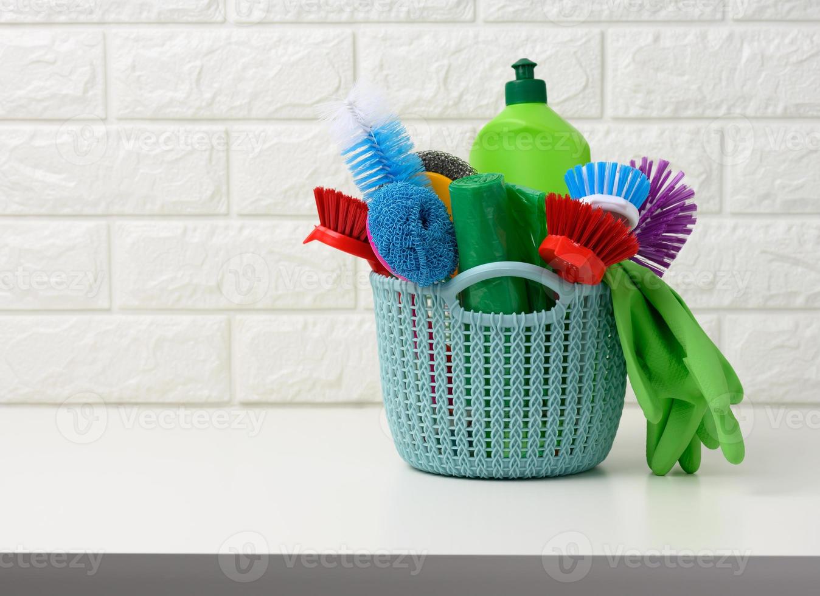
A string stretched from the spot at (791, 95) to the spot at (783, 204) would measure 11 centimeters.
From where the picture was taken, the woven plastic basket at pixel (499, 378) is about 91 centimeters away.
The woven plastic basket at pixel (499, 378) and the blue bristle brush at pixel (373, 141) are 20 centimeters apart.
In this image, the depth of the blue bristle brush at pixel (373, 141) is roughly 92 centimeters.
The distance of the green plastic bottle at pixel (529, 137) from the purple bristle brush at pixel (663, 217) is about 12 centimeters.
